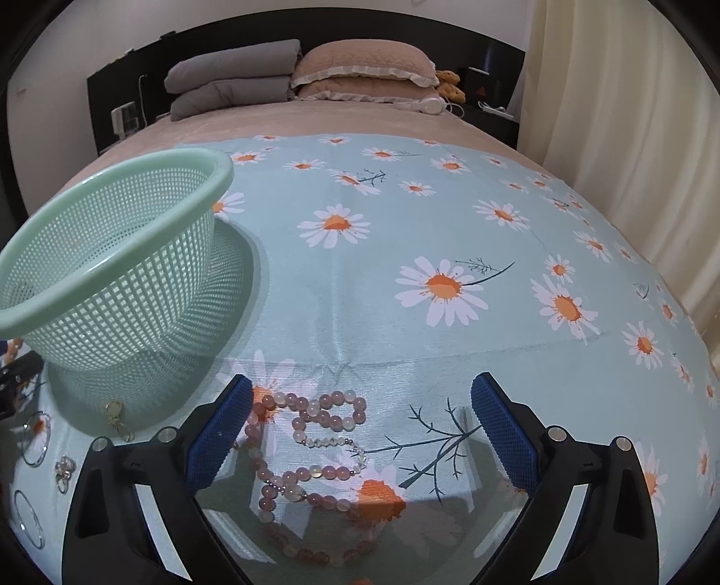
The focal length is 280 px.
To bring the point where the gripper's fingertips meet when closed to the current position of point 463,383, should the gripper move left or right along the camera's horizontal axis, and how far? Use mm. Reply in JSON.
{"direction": "right", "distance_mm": 54}

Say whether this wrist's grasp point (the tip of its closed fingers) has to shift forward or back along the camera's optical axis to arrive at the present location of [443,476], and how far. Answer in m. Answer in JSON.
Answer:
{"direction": "back", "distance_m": 0.026}

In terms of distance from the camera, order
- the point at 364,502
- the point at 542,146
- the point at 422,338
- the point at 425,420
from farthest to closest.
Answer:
the point at 542,146 > the point at 422,338 > the point at 425,420 > the point at 364,502

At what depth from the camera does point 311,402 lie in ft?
0.416

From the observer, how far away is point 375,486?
0.330ft

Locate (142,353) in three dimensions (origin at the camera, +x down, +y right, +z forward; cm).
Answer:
(3.2, -12.7, 12.4)

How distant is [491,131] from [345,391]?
1.595m

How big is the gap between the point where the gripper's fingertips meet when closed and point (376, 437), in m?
0.031

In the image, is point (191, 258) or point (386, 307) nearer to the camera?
point (191, 258)

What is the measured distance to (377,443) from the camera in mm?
116

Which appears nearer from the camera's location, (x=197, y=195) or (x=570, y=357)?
(x=197, y=195)

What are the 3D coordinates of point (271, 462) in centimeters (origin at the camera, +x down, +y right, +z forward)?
(7.3, -4.0, 10.4)

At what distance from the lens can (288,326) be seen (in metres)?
0.151

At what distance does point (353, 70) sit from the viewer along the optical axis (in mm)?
898

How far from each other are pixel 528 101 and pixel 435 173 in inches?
52.27

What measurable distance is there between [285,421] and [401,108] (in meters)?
1.093

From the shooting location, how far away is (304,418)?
0.121 metres

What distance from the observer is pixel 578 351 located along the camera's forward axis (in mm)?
143

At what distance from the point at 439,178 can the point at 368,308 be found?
0.798 ft

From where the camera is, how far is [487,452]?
0.363 ft

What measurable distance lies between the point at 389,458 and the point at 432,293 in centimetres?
10.3

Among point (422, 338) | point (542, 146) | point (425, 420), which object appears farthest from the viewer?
point (542, 146)

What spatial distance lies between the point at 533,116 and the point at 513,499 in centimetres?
159.7

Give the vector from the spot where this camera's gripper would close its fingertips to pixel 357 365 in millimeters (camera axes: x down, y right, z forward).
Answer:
(-3, -2, 11)

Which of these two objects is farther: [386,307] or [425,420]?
[386,307]

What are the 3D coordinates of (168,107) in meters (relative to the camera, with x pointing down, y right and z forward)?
(-1.160, -1.155, 1.063)

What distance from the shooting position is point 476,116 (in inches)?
44.50
